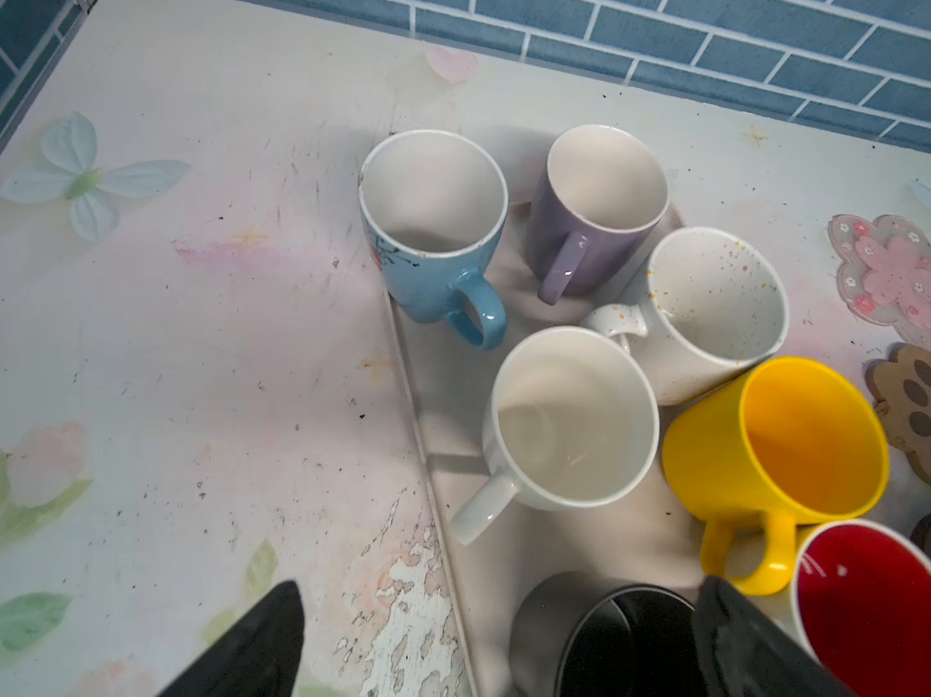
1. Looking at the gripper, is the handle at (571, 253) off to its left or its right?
right
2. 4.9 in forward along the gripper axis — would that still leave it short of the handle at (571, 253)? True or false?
true
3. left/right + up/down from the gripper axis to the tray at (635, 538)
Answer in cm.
right: 9.2 cm, down: 15.8 cm
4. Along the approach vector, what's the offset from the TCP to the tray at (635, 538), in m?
0.142 m
